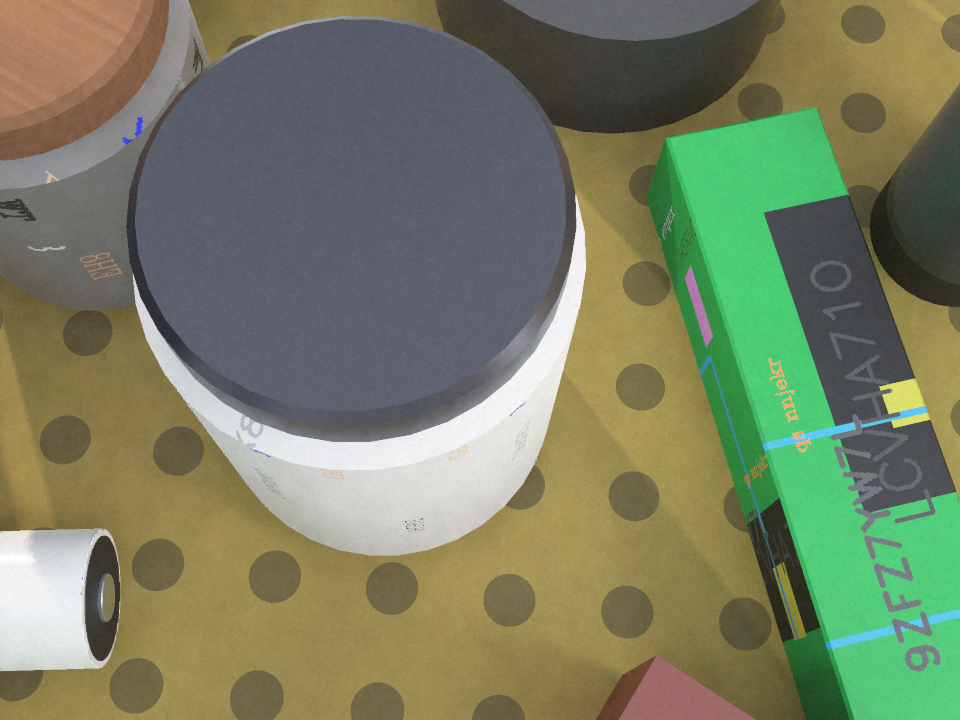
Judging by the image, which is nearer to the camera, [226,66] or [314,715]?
[226,66]

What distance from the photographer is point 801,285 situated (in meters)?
0.304

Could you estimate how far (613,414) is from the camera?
330mm

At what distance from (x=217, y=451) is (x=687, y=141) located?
0.481 ft

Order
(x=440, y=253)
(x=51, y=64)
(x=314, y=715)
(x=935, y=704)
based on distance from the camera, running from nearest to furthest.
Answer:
(x=440, y=253), (x=51, y=64), (x=935, y=704), (x=314, y=715)

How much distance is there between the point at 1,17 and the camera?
251mm

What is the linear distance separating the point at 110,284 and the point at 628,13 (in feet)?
0.489

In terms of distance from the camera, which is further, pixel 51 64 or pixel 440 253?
pixel 51 64

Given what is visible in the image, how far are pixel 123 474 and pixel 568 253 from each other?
0.525 ft

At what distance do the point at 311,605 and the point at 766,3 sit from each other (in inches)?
7.69

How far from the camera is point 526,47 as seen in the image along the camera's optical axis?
1.071 ft

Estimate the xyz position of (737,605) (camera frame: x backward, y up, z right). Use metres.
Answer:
(-0.315, -0.063, 0.066)

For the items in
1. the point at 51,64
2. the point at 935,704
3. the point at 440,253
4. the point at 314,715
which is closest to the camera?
the point at 440,253

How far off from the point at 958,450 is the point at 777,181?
0.088m

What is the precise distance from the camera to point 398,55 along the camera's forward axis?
0.226 meters

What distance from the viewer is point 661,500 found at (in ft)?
1.060

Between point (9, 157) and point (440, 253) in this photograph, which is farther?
point (9, 157)

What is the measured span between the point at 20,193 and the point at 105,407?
0.081m

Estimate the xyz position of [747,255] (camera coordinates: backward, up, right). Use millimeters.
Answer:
(-306, 26, 66)

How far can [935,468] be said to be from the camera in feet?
0.950

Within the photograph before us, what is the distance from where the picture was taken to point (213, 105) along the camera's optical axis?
0.222 m

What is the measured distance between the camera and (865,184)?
35.3 centimetres

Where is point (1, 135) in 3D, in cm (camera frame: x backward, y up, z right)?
(-24.6, 4.5, -9.6)
